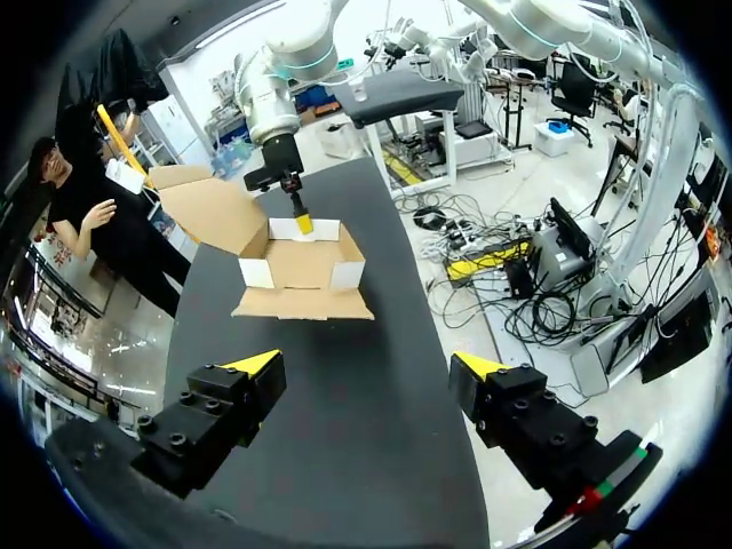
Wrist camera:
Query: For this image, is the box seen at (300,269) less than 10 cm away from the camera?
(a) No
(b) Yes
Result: (a) No
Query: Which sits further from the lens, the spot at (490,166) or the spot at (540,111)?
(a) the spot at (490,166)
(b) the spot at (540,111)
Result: (b) the spot at (540,111)
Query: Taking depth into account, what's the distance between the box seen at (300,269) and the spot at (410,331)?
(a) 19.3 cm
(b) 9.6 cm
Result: (a) 19.3 cm
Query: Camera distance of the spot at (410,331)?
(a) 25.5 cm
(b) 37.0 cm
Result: (b) 37.0 cm
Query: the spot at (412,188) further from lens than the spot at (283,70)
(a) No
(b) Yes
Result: (b) Yes
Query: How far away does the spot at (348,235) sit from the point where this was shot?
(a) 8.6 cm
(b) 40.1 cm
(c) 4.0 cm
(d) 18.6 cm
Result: (b) 40.1 cm
